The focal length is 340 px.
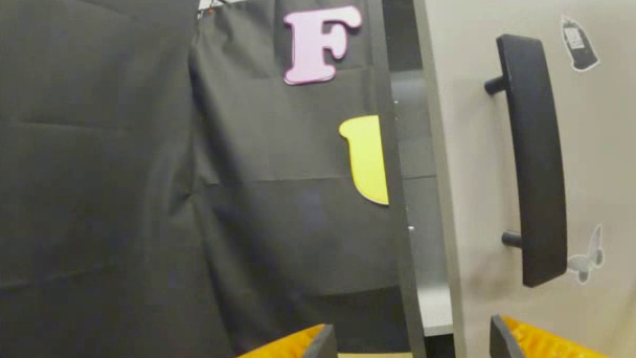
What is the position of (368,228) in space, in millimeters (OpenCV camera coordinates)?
(142, 164, 948)

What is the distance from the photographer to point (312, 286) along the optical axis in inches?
38.09

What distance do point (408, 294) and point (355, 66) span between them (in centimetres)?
89.2

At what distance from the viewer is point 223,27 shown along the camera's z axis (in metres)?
1.109

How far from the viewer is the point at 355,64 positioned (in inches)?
39.96

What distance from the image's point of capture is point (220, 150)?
1034 mm

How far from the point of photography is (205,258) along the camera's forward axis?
3.284 feet

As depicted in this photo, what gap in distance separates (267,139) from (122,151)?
0.446 meters

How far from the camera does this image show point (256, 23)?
109.8 centimetres

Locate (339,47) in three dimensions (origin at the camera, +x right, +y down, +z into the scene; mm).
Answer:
(55, -491, 1032)

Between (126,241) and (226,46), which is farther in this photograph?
(226,46)

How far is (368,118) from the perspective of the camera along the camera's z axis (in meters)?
0.978

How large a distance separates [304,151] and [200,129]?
368 mm

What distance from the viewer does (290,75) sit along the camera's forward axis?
1064mm

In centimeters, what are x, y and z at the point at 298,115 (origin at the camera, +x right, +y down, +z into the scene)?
(-6.4, -22.0, 102.4)

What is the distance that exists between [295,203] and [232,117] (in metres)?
0.368

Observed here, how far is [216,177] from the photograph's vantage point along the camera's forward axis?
1.034 metres

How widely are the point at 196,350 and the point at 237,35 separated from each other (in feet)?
3.877

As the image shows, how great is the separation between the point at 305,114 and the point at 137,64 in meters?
0.579
